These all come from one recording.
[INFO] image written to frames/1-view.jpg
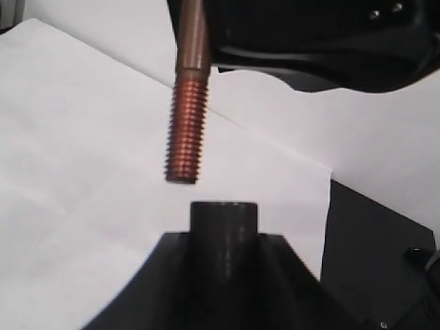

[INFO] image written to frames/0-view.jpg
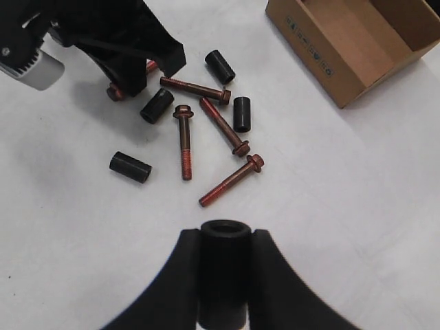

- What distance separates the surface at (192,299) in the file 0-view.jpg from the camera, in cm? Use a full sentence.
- The surface at (192,299) in the file 0-view.jpg sits 7.6 cm from the camera.
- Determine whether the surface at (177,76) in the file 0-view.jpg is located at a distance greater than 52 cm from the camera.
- no
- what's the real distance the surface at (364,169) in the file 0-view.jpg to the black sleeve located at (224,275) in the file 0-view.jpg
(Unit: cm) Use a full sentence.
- The black sleeve located at (224,275) in the file 0-view.jpg lies at a distance from the surface at (364,169) in the file 0-view.jpg of about 30.3 cm.
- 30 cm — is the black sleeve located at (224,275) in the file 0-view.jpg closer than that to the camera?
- yes
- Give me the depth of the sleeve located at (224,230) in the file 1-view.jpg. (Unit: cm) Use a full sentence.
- The z-distance from the camera to the sleeve located at (224,230) in the file 1-view.jpg is 10.9 cm.
